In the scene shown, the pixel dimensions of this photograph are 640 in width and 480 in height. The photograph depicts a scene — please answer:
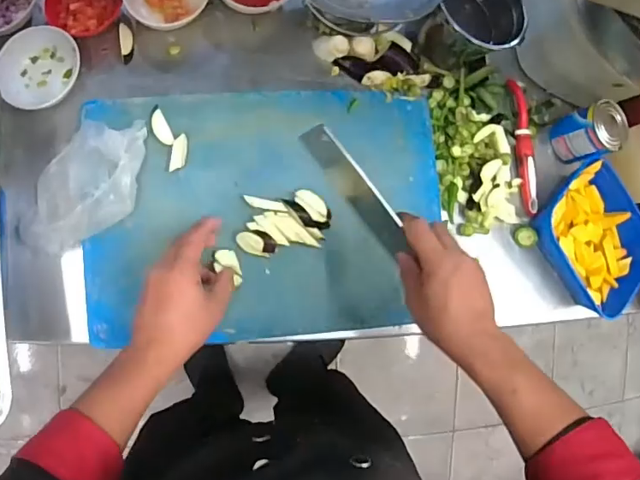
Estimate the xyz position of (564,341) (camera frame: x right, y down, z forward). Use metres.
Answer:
(0.896, 0.363, 1.751)

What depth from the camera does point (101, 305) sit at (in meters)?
0.567

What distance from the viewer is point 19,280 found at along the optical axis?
22.21 inches

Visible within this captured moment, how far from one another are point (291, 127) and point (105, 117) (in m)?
0.226

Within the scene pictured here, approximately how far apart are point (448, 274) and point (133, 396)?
12.25 inches

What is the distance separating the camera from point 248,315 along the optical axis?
614 mm

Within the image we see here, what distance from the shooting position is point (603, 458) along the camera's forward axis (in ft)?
1.190

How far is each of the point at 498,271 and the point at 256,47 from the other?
1.491ft

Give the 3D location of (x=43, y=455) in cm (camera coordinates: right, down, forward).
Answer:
(-22.8, 18.3, 37.3)

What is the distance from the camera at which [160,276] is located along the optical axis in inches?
19.07

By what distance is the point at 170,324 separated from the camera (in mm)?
479

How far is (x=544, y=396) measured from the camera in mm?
425

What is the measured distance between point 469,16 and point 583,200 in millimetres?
314

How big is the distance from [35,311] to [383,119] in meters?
0.495

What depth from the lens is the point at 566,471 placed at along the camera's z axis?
0.362m

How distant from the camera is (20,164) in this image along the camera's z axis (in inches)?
22.54

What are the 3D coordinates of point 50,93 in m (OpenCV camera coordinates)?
(-0.330, -0.185, 0.575)

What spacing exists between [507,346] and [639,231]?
1.424 ft
